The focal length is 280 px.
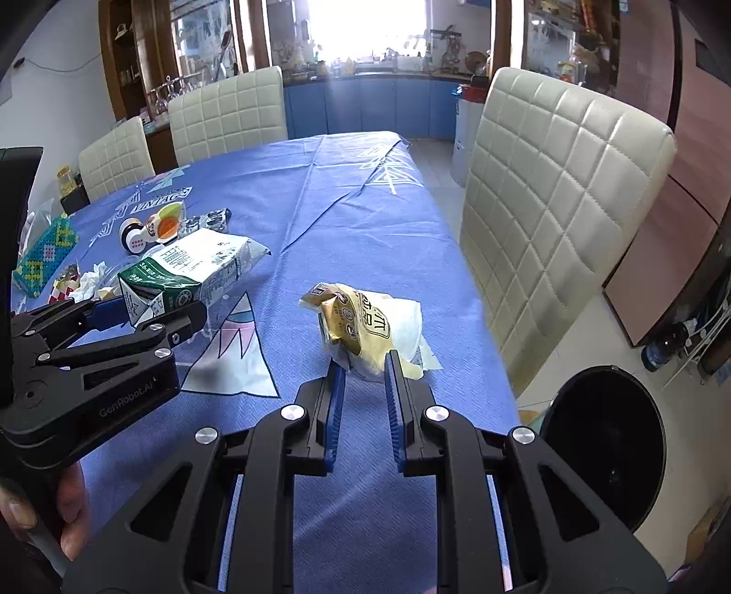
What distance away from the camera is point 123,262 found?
303 millimetres

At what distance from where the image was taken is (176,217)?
0.332 m

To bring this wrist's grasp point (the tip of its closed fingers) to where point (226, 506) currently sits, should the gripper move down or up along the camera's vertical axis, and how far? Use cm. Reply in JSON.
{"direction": "down", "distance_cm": 2.1}

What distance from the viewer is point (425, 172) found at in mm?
2146

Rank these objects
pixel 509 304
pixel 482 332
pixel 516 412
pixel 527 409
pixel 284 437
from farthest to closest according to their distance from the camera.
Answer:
pixel 527 409
pixel 509 304
pixel 482 332
pixel 516 412
pixel 284 437

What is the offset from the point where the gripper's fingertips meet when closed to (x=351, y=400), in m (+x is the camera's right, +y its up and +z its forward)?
(-0.010, -0.034, 0.046)

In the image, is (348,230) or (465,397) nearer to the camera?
(465,397)

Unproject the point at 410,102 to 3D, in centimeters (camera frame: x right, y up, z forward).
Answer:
(48.1, 201.8, 245.7)

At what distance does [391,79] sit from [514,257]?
2841 mm

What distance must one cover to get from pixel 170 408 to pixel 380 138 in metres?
0.580

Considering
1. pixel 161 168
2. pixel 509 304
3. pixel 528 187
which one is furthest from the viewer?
pixel 161 168

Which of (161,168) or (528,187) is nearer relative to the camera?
(528,187)

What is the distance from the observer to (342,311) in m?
0.126

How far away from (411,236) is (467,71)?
3582mm

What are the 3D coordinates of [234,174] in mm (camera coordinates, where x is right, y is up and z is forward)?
(-245, 225, 457)

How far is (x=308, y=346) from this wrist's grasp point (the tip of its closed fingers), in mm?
88

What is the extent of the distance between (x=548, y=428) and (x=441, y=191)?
6.409 ft

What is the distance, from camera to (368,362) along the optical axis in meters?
0.119

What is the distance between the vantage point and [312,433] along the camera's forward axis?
7.3 centimetres

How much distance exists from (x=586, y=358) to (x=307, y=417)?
1.332 meters

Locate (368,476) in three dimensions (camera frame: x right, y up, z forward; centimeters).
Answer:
(0.2, -10.7, 14.1)

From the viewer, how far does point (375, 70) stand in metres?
2.481

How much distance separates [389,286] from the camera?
0.244 metres

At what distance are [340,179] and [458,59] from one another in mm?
3450

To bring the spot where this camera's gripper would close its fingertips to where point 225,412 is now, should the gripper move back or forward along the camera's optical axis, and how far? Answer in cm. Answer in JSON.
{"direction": "forward", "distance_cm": 4.0}

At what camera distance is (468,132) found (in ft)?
5.547
